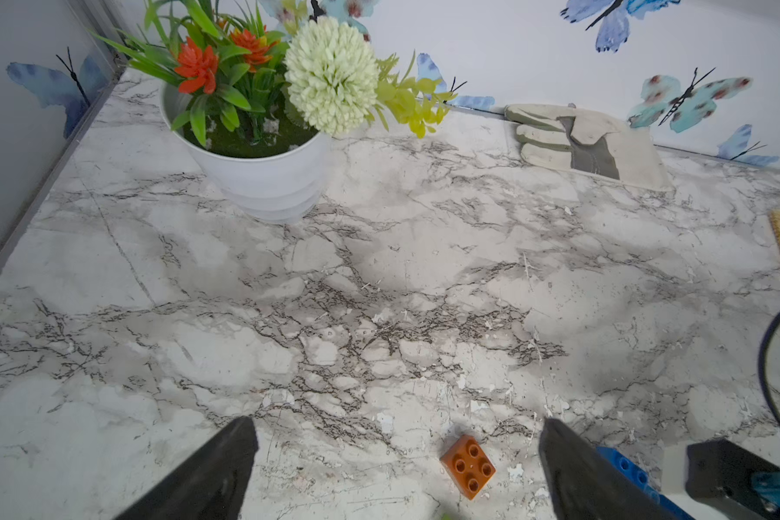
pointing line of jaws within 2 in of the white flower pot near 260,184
No.
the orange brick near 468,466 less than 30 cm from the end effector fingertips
Yes.
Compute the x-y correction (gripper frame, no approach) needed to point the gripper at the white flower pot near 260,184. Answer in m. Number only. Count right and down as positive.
[-0.106, -0.036]
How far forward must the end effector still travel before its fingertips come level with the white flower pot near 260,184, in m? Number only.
0.173
